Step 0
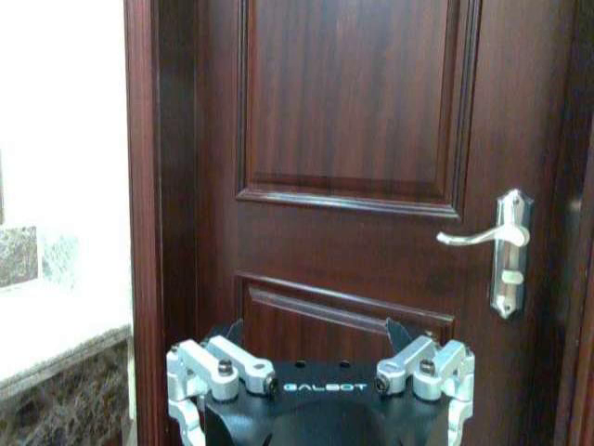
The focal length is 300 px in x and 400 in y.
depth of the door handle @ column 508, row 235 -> 42.9 centimeters
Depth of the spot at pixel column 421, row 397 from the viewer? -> 13.3 centimeters
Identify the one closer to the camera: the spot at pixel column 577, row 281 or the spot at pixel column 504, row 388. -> the spot at pixel column 577, row 281
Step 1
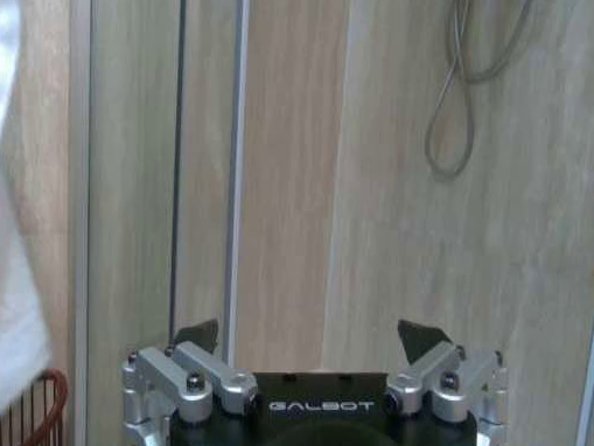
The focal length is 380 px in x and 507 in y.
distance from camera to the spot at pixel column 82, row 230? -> 76.2 centimeters
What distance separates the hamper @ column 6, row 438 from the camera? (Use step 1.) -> 73.4 centimeters
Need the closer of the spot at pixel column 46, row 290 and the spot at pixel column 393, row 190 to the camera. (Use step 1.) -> the spot at pixel column 46, row 290
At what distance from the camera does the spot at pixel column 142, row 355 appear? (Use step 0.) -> 66.5 centimeters
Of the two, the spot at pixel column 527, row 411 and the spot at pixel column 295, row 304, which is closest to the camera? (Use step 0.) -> the spot at pixel column 527, row 411
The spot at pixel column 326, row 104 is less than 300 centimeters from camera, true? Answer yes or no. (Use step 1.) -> yes
